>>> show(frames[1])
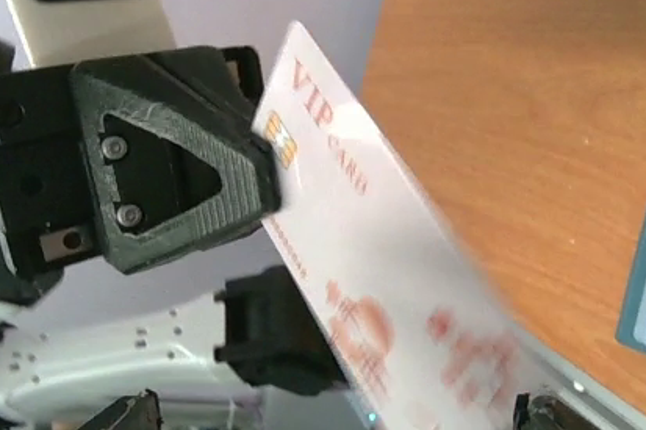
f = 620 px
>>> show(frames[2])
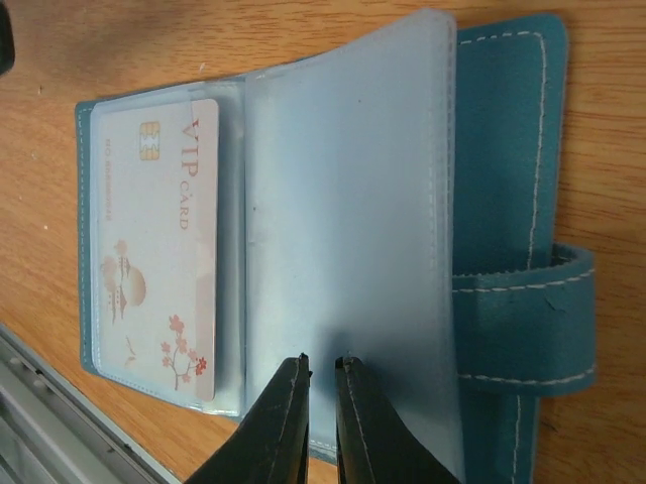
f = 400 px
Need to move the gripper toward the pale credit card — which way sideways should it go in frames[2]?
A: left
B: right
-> A
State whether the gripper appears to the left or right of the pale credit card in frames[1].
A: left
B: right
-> A
